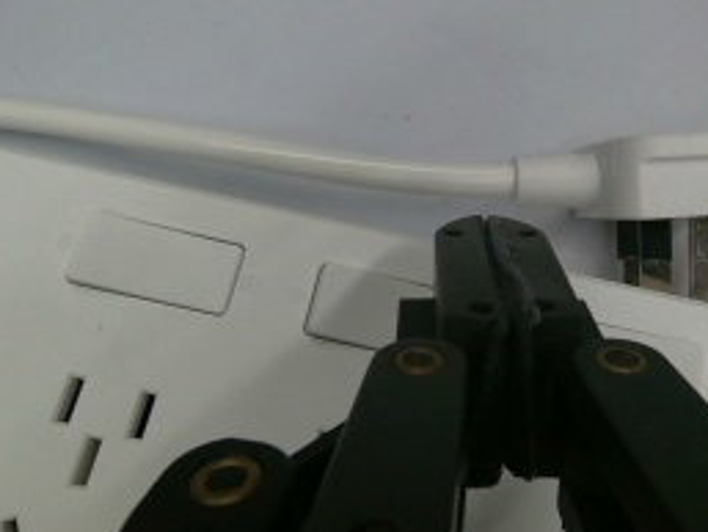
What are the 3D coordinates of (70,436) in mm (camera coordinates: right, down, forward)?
(-47, 29, 110)

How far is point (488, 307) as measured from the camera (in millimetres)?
80

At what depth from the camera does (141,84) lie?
0.517 feet

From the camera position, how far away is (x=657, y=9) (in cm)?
15.6

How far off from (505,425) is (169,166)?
0.11m

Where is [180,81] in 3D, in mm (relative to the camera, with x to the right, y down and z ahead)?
(-43, -46, 157)

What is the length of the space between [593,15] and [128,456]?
153mm

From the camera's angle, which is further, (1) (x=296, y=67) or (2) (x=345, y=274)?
(1) (x=296, y=67)

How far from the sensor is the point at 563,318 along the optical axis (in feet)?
0.25

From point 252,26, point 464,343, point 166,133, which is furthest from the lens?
point 252,26

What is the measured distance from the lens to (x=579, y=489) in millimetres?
71

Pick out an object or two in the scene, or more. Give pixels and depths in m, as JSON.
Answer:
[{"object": "white power strip", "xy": [64, 348], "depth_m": 0.114}, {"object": "plug", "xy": [673, 183], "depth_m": 0.107}]

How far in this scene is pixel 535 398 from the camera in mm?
76

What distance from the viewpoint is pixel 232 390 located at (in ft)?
0.36

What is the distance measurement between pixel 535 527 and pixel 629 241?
0.213 feet

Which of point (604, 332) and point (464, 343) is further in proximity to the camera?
point (604, 332)

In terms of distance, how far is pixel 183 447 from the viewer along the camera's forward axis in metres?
0.11

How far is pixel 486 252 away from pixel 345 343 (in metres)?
0.03
